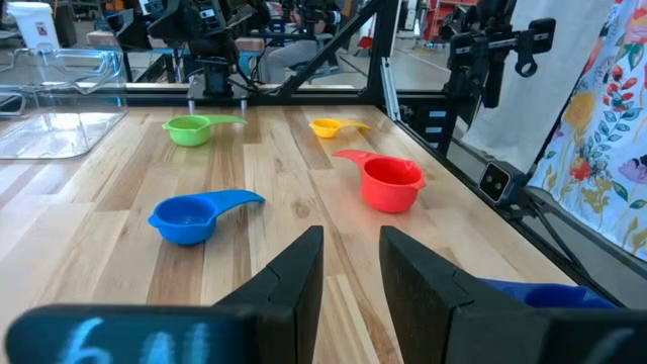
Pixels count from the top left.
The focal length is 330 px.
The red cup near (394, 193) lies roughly 28.7 cm from the fingertips.
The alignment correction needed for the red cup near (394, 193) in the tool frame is 7.0 cm right and 8.7 cm down.
